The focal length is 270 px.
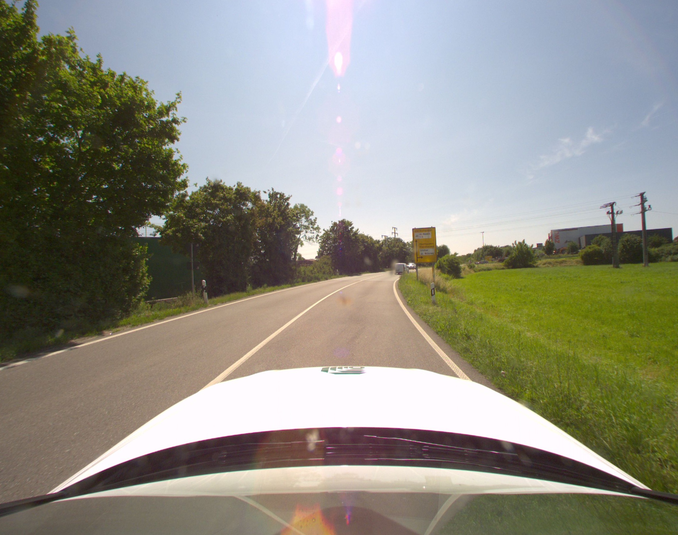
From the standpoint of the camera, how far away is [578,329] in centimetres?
953

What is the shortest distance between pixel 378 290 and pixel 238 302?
848cm

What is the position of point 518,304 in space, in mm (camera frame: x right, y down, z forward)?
(10605, 2150, 15754)

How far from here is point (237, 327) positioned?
6.80 meters

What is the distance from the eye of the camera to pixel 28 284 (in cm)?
631

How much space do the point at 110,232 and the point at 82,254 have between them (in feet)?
4.16

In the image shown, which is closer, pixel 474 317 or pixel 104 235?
pixel 474 317

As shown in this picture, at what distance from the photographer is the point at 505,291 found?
2253 cm

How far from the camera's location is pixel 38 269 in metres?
6.58

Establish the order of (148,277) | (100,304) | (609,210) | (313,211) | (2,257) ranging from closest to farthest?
1. (2,257)
2. (100,304)
3. (148,277)
4. (313,211)
5. (609,210)

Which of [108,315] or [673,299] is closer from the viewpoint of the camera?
[108,315]

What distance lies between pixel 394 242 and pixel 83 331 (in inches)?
2667

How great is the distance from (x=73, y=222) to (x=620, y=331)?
1744 centimetres

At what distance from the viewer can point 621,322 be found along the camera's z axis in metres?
10.3

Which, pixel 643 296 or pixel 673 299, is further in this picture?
pixel 643 296

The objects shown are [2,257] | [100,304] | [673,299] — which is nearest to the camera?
[2,257]

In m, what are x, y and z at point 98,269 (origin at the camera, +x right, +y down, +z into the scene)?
(-7.50, 0.07, 8.34)

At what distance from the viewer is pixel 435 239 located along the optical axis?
69.6 feet

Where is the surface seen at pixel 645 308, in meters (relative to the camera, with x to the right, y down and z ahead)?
(14.33, 1.87, 12.50)

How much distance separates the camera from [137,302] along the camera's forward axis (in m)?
9.30

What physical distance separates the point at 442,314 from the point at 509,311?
937 cm

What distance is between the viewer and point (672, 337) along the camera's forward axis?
8232mm

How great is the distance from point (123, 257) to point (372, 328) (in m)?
8.91
